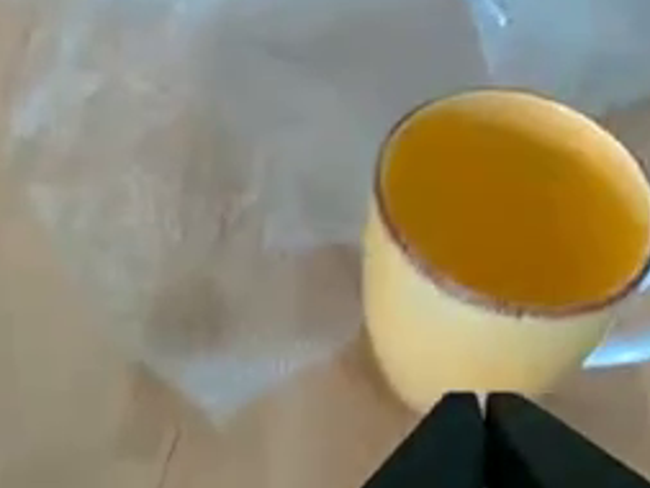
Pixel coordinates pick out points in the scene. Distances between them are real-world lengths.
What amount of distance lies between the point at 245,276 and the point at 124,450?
8.8 cm

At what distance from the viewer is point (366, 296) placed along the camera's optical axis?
313mm

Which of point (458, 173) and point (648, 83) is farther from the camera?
point (648, 83)

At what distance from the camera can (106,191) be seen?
1.242 feet

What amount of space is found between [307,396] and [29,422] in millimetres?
101

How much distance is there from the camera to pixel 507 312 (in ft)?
0.845

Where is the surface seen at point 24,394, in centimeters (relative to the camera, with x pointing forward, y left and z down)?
(31.7, 11.0, 5.6)

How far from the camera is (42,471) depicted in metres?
0.299

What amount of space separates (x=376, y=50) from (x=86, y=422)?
24.6 centimetres

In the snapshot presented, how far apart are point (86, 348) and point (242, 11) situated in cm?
21.2

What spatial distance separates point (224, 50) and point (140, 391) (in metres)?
0.196

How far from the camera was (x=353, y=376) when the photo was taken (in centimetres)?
32.9

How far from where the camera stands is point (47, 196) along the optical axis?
0.374m

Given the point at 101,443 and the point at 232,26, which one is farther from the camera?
the point at 232,26

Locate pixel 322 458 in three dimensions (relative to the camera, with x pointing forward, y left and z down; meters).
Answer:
(0.307, 0.000, 0.080)

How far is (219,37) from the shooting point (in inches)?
17.47

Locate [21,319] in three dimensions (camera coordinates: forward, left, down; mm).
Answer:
(336, 117, 30)

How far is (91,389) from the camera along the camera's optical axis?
0.319 meters

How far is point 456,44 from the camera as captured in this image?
1.484 feet

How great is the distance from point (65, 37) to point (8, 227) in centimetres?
12.3
